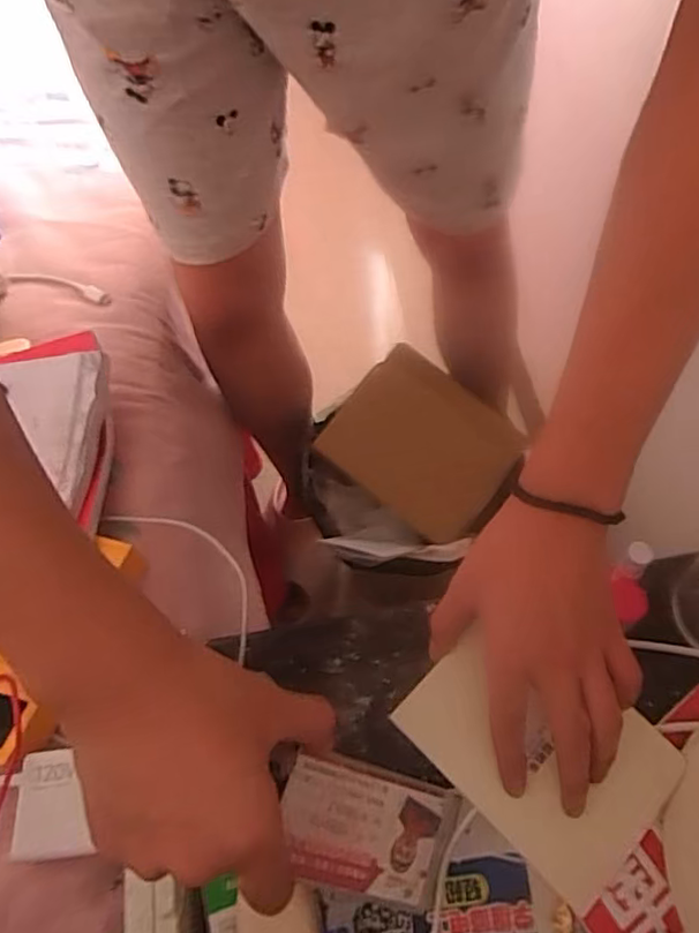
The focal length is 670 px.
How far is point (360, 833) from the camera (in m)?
0.338
